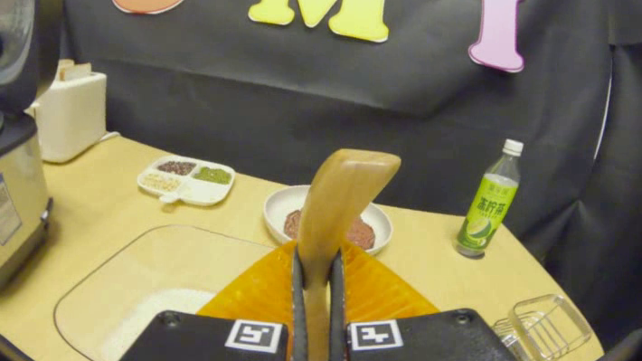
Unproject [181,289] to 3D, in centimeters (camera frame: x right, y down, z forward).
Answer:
(-14.0, 13.6, 25.7)

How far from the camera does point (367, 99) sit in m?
0.65

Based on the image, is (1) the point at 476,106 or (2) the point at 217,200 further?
(1) the point at 476,106

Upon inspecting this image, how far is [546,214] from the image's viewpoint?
2.306 feet

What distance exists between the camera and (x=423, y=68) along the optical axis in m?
0.61

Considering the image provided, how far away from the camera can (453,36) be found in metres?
0.58

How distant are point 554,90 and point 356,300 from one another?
0.87m

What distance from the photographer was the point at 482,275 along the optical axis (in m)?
0.38

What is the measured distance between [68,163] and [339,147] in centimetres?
60.3

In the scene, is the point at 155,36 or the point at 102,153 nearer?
the point at 102,153

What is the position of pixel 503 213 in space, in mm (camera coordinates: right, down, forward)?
(286, 72, 393)

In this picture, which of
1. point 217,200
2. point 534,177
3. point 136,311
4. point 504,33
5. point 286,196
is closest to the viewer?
point 136,311

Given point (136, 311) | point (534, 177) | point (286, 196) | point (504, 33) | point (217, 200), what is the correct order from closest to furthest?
point (136, 311) < point (217, 200) < point (286, 196) < point (504, 33) < point (534, 177)

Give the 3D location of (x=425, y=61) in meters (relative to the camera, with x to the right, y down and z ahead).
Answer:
(0.257, -0.314, 0.609)

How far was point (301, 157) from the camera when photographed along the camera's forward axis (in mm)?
710

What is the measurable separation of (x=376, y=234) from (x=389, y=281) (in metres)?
0.35

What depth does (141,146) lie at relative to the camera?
1.846 ft

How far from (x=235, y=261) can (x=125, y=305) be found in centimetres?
15.3

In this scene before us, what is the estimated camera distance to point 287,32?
608 millimetres

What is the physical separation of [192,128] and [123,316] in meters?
0.59

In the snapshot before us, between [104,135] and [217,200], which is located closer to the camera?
[217,200]

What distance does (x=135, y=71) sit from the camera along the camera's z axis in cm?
56.8

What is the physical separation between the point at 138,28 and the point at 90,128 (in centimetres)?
31.7
